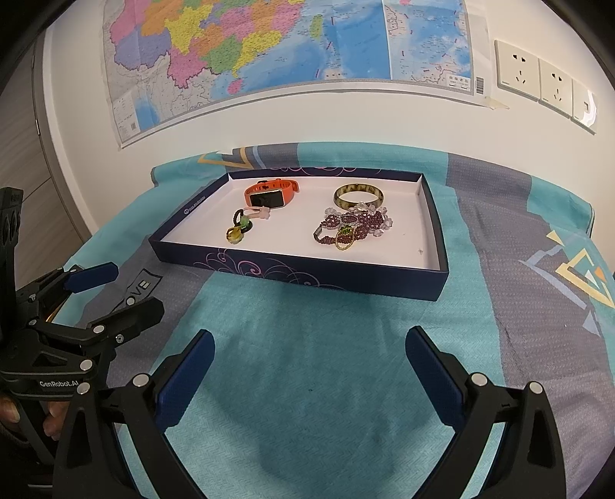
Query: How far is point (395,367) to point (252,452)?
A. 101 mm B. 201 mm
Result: A. 101 mm
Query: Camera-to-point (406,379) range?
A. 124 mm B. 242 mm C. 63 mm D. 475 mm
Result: A. 124 mm
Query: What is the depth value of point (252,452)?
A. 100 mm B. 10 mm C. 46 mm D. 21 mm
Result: A. 100 mm
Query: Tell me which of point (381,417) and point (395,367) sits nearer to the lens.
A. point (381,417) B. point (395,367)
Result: A. point (381,417)
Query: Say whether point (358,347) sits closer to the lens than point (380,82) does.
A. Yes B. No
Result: A. Yes
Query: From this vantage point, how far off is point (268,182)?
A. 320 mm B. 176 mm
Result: A. 320 mm
